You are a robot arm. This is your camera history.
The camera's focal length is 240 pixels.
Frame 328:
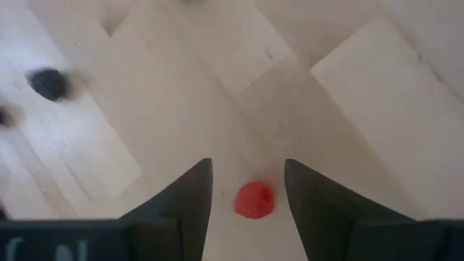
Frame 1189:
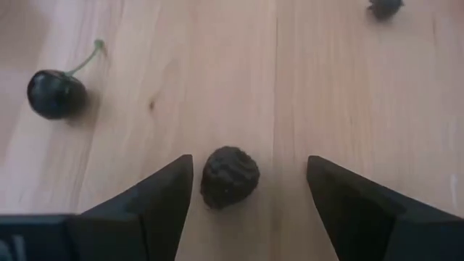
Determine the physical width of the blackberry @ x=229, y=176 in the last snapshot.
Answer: 27 millimeters
